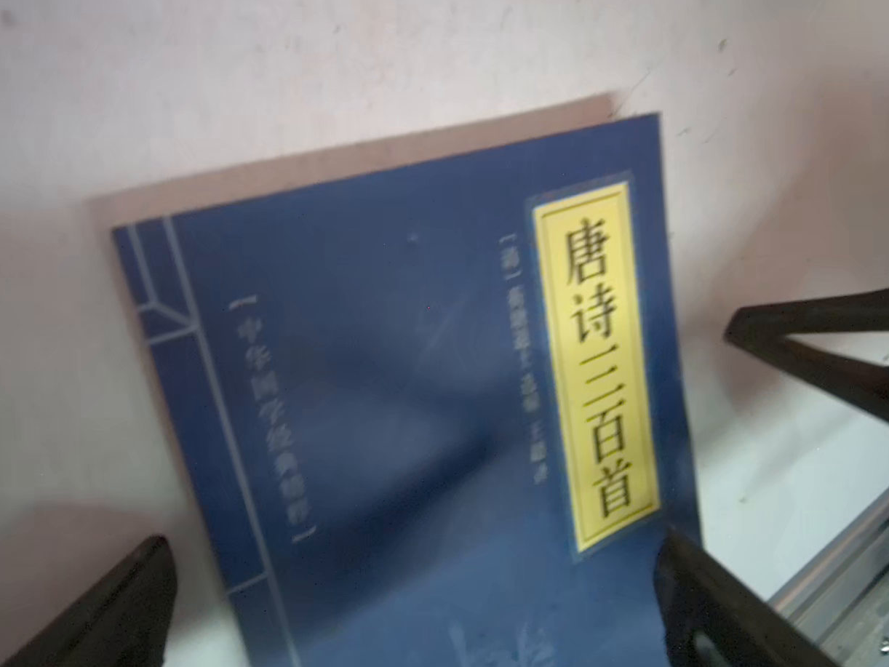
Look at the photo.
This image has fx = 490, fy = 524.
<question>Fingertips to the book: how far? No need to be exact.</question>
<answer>Roughly 0.03 m</answer>
